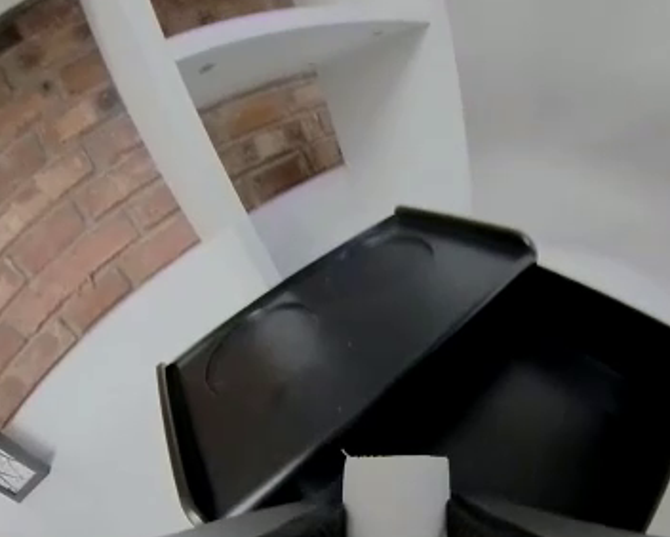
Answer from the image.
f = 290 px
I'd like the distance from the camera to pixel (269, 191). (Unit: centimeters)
Around 56.1 cm.
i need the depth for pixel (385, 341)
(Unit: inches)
Around 5.8 in.
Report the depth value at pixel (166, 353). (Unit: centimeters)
Around 36.9 cm.
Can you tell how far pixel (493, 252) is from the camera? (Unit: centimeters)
Around 18.2 cm.
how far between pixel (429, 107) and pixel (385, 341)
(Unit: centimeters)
Around 33.4 cm.
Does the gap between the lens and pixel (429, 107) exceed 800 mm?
No.
